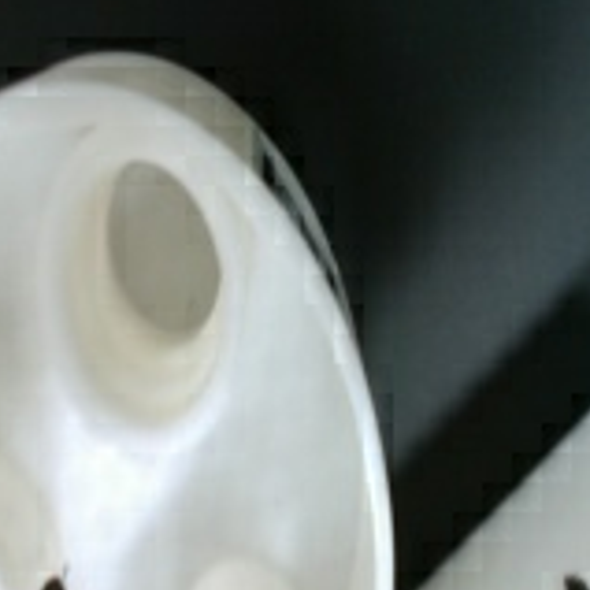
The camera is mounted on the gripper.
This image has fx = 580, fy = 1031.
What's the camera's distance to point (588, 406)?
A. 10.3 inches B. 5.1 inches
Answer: B. 5.1 inches
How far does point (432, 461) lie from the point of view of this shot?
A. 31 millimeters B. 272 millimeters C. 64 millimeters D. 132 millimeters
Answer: D. 132 millimeters
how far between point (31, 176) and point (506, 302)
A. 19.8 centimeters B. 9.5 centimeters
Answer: B. 9.5 centimeters
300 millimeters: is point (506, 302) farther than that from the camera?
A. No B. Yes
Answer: A. No
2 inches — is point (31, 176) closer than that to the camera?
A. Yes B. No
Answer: B. No
